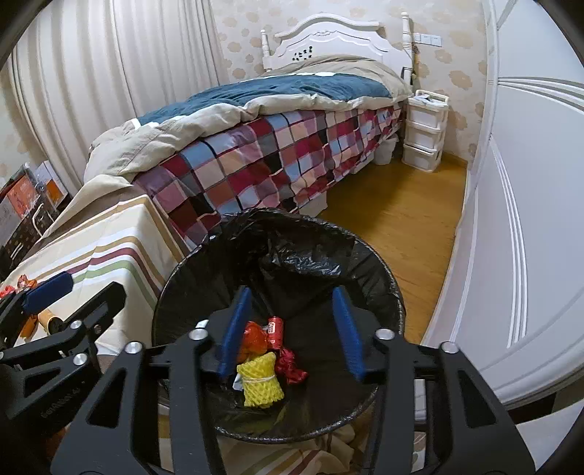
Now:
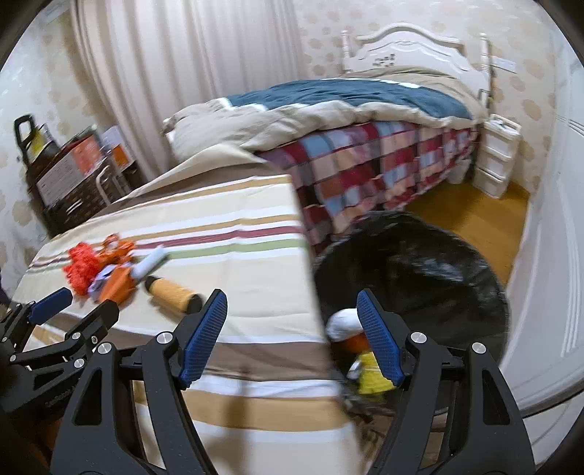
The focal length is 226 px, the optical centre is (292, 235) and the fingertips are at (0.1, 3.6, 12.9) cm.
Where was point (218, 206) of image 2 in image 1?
[90, 237]
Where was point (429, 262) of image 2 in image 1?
[303, 258]
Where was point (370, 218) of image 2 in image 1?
[226, 222]
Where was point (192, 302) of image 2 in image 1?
[49, 327]
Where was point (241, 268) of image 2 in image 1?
[87, 293]
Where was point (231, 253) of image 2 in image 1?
[84, 280]
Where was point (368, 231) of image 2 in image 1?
[224, 236]
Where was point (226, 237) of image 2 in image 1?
[86, 266]
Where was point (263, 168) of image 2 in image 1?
[129, 192]
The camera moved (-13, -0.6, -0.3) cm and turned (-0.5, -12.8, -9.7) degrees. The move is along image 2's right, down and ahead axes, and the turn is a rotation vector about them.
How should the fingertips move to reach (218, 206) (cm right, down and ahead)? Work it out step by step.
In image 1: (90, 237)
Lens distortion: too large to triangulate
Depth ≈ 28.2 cm
Right of the camera ≈ -9.7 cm
Down from the camera ≈ -3.8 cm
Offset = (right, down, depth) - fingertips = (-9.7, -3.8, 28.2) - (0.1, 3.6, 12.9) = (-9.8, -7.4, 15.3) cm
Between the fingers? no
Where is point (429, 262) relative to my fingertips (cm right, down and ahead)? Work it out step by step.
In image 1: (303, 258)
Lens distortion: too large to triangulate
Depth ≈ 29.6 cm
Right of the camera ≈ 20.7 cm
Down from the camera ≈ 4.1 cm
Offset = (right, down, depth) - fingertips = (20.7, 4.1, 29.6) - (0.1, 3.6, 12.9) = (20.6, 0.5, 16.7) cm
Between the fingers? no
